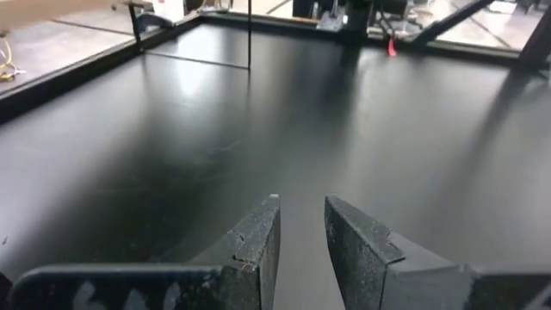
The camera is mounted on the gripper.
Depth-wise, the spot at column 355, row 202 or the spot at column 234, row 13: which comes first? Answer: The spot at column 355, row 202
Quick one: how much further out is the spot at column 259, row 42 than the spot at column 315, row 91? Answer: 0.158 metres
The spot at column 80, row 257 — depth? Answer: 0.182 metres
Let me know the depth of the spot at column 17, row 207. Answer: 0.209 metres
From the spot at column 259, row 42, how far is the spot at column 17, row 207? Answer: 0.473 metres
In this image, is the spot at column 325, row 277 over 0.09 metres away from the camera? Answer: Yes
